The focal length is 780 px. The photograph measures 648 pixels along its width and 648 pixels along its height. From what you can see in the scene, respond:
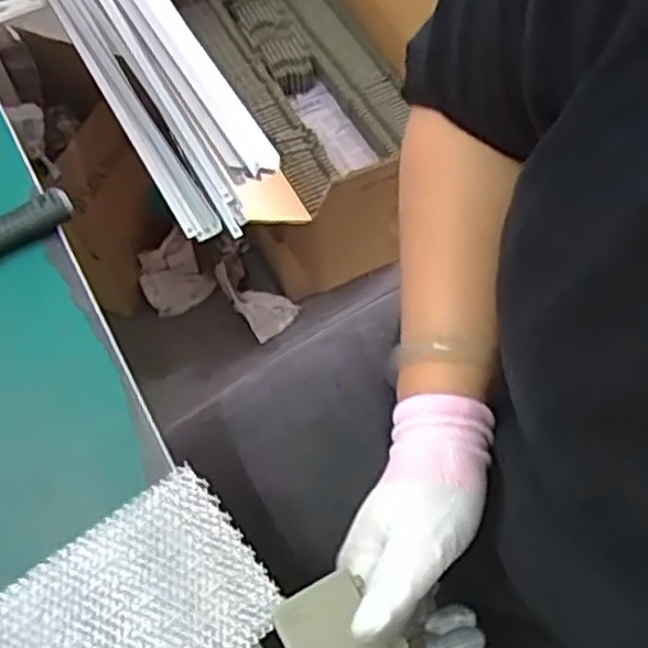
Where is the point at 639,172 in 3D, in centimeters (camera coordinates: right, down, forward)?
(10.3, -4.9, 25.2)

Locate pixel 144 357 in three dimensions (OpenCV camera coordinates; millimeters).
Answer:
(-291, 55, 1287)

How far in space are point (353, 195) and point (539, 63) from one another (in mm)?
587

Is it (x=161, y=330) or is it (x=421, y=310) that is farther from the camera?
(x=161, y=330)

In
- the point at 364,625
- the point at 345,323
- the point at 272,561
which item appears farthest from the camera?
the point at 345,323

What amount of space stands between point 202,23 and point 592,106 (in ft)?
3.209

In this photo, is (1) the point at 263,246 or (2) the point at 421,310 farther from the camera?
(1) the point at 263,246

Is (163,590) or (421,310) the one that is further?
(421,310)

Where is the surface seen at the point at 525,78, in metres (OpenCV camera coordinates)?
(0.082, -0.100, 0.317)

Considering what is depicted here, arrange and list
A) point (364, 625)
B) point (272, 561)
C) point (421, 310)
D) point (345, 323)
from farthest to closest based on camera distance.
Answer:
point (345, 323), point (272, 561), point (421, 310), point (364, 625)

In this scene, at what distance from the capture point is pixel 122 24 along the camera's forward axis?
0.805 meters

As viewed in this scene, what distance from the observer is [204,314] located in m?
1.305

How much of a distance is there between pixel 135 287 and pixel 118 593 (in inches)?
36.01

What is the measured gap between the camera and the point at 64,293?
0.453 m

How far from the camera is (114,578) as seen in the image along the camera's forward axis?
1.208 ft

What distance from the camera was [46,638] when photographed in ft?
1.168

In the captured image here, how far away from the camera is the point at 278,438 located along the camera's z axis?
558mm

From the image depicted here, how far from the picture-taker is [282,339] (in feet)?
4.057

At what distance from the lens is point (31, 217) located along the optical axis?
45.9cm

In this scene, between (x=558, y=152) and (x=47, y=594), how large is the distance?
29.3cm

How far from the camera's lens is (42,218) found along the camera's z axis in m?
0.461

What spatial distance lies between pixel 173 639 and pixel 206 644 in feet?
0.050

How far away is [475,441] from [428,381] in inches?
1.62
